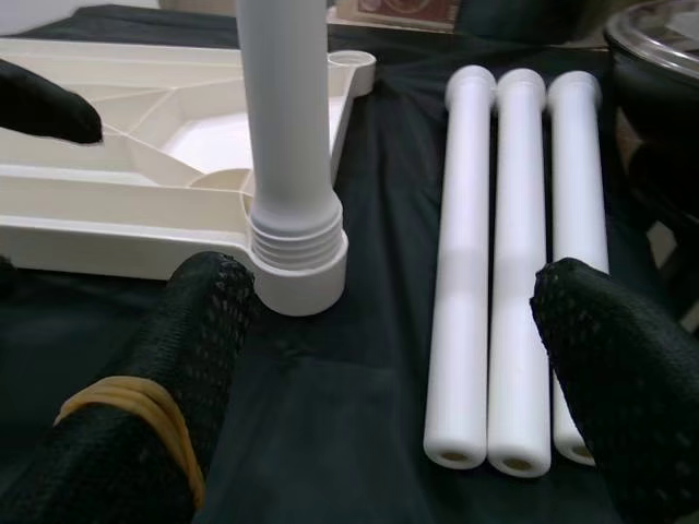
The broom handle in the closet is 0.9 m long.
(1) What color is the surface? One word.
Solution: Black
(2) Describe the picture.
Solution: A white plastic leg stands in the corner socket of an upturned off-white frame, with three more white legs lying beside it on a dark covering and black gripper fingers at the edges.
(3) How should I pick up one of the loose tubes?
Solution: Grip it around the middle.
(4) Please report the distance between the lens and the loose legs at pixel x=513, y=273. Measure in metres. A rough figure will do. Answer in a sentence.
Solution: The loose legs at pixel x=513, y=273 sits 0.25 meters from the camera.
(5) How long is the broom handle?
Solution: 0.9 m
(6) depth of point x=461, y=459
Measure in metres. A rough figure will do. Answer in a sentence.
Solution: The camera sees point x=461, y=459 at a depth of 0.19 meters.
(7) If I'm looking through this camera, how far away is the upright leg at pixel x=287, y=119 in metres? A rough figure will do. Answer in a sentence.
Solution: From where the picture was taken, the upright leg at pixel x=287, y=119 is about 0.20 meters away.
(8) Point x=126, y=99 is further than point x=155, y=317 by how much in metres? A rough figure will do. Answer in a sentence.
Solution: How much farther point x=126, y=99 is than point x=155, y=317 from the camera: 0.34 meters.
